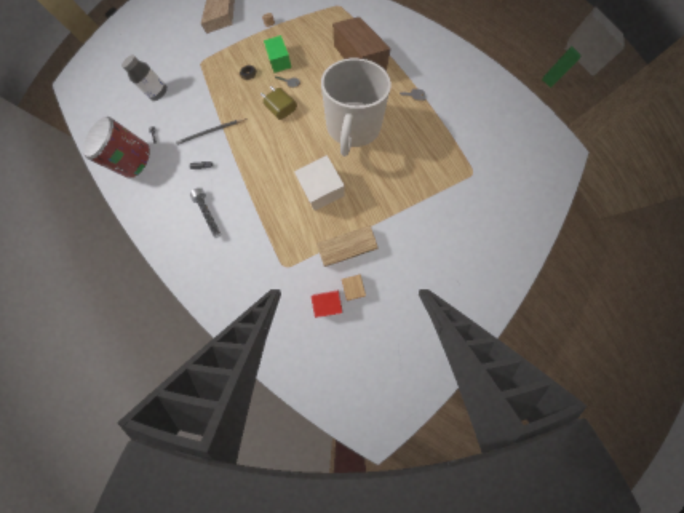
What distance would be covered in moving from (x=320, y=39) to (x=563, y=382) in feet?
5.655

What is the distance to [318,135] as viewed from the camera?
362 millimetres

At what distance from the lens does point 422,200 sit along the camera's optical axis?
13.95 inches

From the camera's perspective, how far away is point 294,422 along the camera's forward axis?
1.734 ft

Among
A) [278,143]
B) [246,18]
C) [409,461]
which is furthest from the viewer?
[409,461]

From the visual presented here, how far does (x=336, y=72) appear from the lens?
0.284 meters

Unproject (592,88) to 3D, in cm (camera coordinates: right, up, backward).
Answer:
(188.8, 122.8, -109.9)

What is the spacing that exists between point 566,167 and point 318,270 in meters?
0.482

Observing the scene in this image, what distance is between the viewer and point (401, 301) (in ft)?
1.135

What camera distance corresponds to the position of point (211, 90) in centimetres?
37.2

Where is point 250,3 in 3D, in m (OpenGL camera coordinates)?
(-0.204, 0.569, -0.391)

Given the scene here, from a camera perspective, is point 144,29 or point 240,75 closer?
point 240,75

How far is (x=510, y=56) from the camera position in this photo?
43.60 inches

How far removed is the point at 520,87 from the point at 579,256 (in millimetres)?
1152

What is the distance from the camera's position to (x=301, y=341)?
0.344 metres

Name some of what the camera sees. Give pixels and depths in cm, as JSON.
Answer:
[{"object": "charger", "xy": [278, 103], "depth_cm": 34.0}, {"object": "block", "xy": [353, 286], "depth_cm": 32.7}, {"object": "mug", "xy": [353, 90], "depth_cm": 33.2}, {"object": "bolt", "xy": [200, 198], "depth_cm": 34.3}, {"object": "plug", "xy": [200, 165], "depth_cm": 35.1}, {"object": "cube", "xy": [320, 182], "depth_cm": 31.1}]

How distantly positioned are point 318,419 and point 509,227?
0.394 metres

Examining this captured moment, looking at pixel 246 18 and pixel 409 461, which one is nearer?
pixel 246 18
